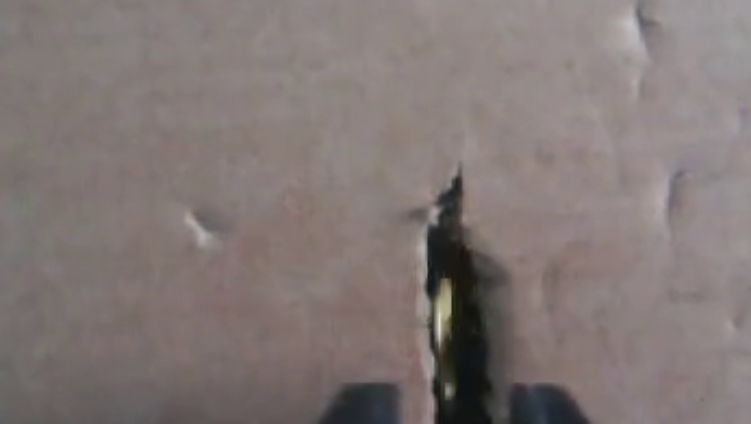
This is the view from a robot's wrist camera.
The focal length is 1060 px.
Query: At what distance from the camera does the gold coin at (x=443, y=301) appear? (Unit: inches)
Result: 5.4
